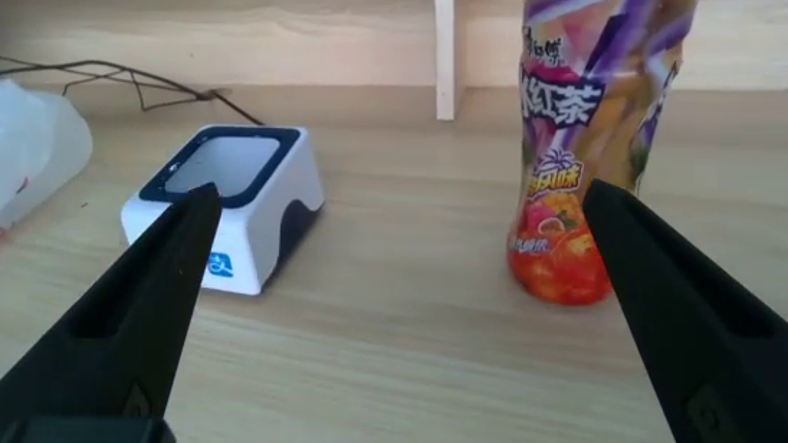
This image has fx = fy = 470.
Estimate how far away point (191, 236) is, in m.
0.103
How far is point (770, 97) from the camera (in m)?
0.462
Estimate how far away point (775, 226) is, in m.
0.312
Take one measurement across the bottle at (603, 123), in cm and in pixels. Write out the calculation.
Physical span ≈ 6.0 cm
Opposite edges: (523, 105), (653, 135)
Span in the image = sqrt((653 - 523)^2 + (135 - 105)^2) = 133 px
